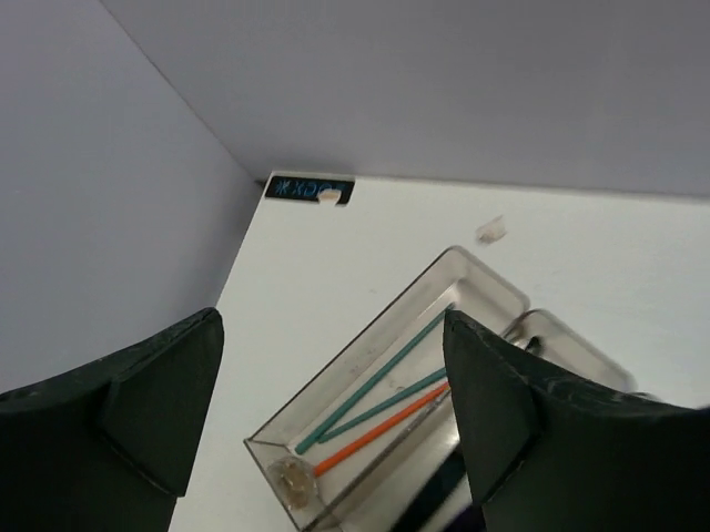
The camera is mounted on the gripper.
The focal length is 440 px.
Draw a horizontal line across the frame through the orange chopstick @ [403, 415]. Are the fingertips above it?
Yes.
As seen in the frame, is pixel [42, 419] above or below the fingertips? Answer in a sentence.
In the frame, pixel [42, 419] is below the fingertips.
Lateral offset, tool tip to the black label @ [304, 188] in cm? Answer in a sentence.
Relative to the jaws, the side-to-side position of the black label @ [304, 188] is 4.5 centimeters to the left.
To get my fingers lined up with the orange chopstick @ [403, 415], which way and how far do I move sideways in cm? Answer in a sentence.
I need to move sideways to line up with the orange chopstick @ [403, 415], and the move is 5.2 centimeters to the right.
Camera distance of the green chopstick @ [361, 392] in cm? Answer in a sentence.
From the lens, the green chopstick @ [361, 392] is about 37.9 centimeters away.
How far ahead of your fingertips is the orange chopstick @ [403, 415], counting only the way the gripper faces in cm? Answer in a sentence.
Along the tool axis, the orange chopstick @ [403, 415] sits beyond the tool tip by 5.4 centimeters.
